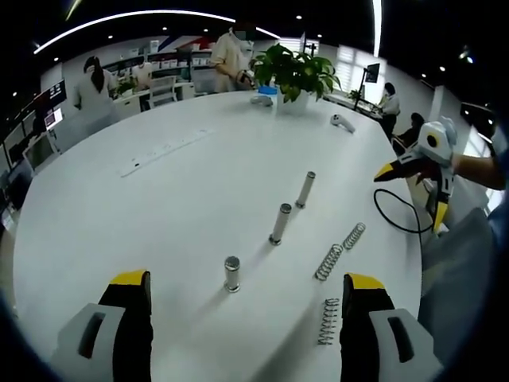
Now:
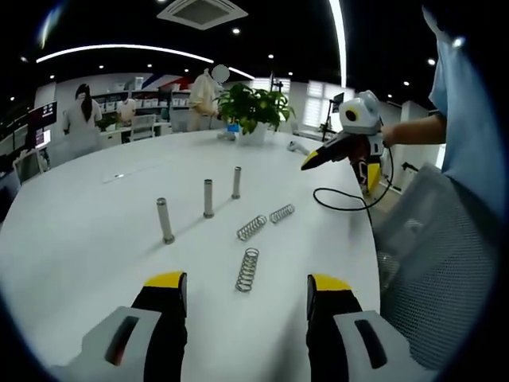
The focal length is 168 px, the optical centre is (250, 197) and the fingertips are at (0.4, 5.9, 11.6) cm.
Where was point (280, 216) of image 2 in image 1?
[353, 240]
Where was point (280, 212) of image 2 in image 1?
[352, 235]
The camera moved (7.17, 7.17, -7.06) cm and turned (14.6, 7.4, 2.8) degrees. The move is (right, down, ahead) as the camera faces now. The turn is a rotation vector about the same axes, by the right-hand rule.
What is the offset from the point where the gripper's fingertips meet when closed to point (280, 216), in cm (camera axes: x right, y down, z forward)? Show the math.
In image 1: (353, 240)
Lens distortion: too large to triangulate
Estimated depth ≈ 25.7 cm
Right of the camera ≈ 4.7 cm
Down from the camera ≈ 2.8 cm
From the fingertips = (right, down, depth) - fingertips = (4.7, 2.8, 25.7) - (0.4, 5.9, 11.6) = (4.3, -3.1, 14.1) cm
Would closing now pinch that exact spot? no
